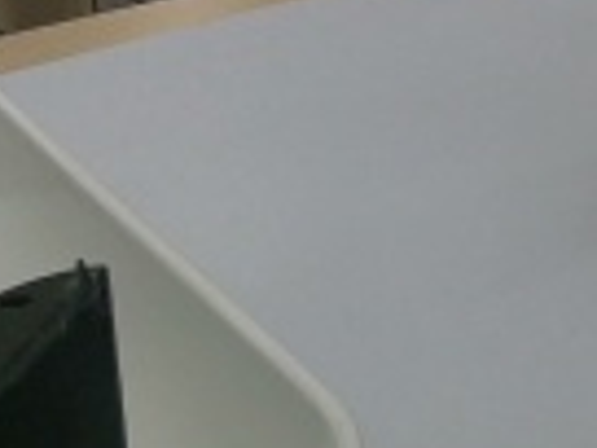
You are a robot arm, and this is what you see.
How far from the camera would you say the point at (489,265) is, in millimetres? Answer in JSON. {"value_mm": 320}
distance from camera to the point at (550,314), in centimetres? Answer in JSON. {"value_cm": 29.8}
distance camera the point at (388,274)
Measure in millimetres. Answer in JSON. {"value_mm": 317}
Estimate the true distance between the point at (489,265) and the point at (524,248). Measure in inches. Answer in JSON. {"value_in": 0.7}
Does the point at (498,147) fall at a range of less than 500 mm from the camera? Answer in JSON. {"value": true}
